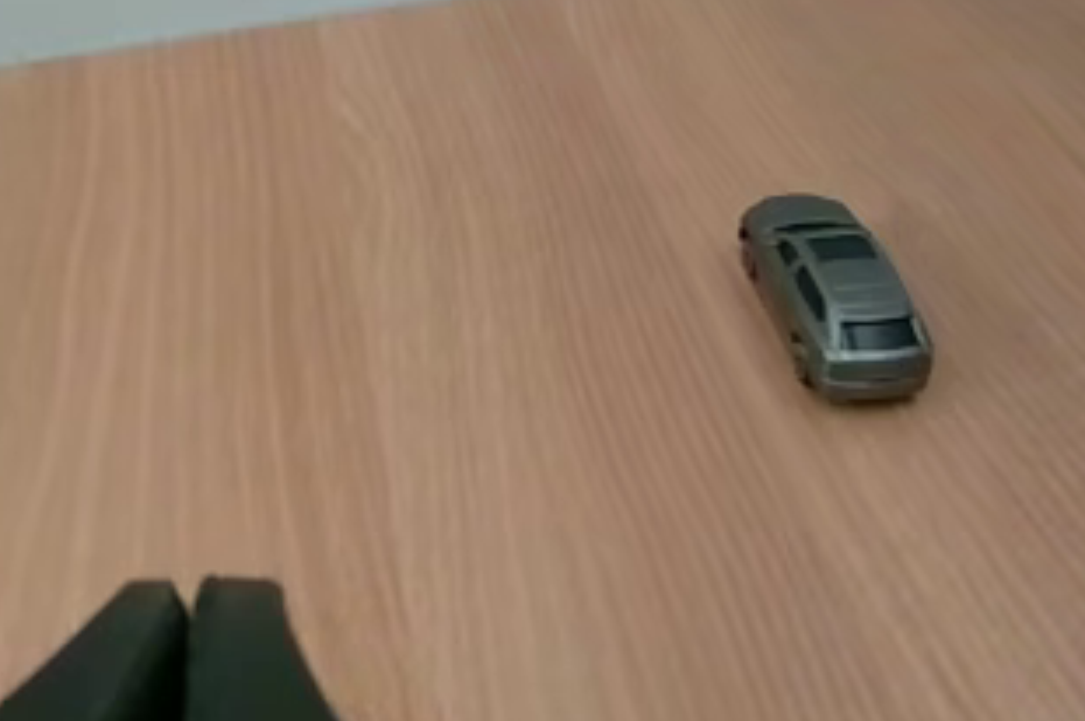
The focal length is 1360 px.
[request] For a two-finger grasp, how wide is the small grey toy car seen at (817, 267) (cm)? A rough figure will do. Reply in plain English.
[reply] It's about 3cm across.
